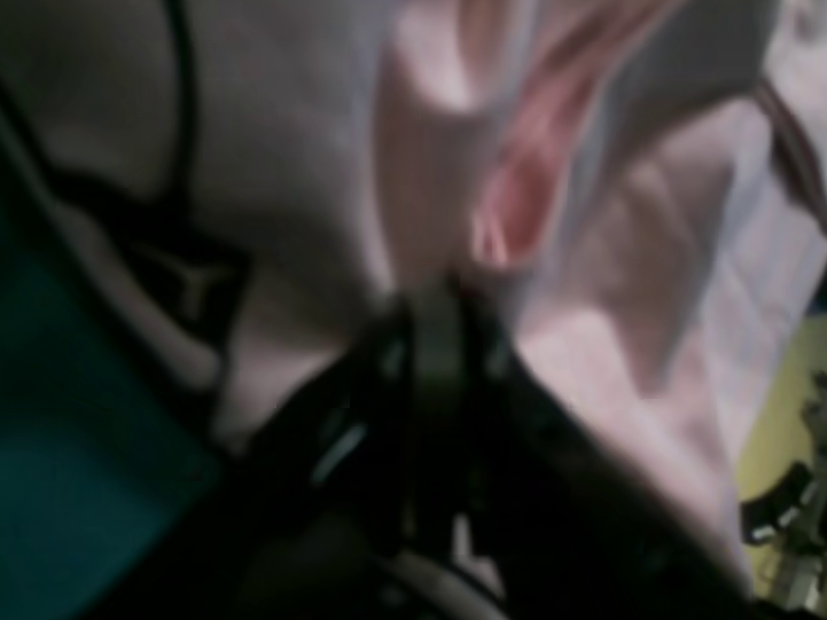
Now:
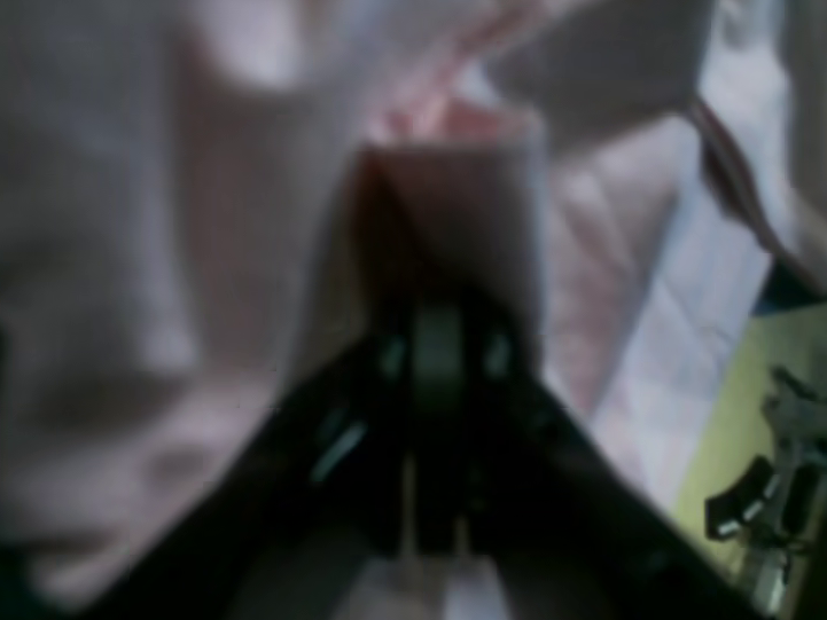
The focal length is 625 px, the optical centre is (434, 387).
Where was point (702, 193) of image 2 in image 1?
[769, 177]
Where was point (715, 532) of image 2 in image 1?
[749, 536]
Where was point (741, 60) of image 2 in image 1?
[811, 52]
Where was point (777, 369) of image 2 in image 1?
[818, 375]
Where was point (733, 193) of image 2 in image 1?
[799, 180]
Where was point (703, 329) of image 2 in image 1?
[767, 309]
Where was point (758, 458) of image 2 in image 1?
[796, 464]
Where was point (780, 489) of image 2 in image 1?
[817, 497]
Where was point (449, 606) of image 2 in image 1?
hidden
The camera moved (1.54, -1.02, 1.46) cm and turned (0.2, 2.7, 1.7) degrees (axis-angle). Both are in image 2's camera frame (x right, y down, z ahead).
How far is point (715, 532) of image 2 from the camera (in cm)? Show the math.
Match in image 1: (749, 536)
Lens distortion: small
With the camera's turn undone = (749, 536) rotated by (-0.2, -2.7, -1.7) degrees = (717, 526)
Shift in y = 526 − 532 = -6 px, too small to triangulate
Depth by eye ≈ 172.7 cm
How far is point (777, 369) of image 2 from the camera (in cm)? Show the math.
Match in image 1: (818, 375)
Lens distortion: small
With the camera's turn undone = (818, 375) rotated by (-0.2, -2.7, -1.7) degrees = (778, 367)
Shift in y = 367 − 369 = -2 px, too small to triangulate
Depth by eye ≈ 195.8 cm
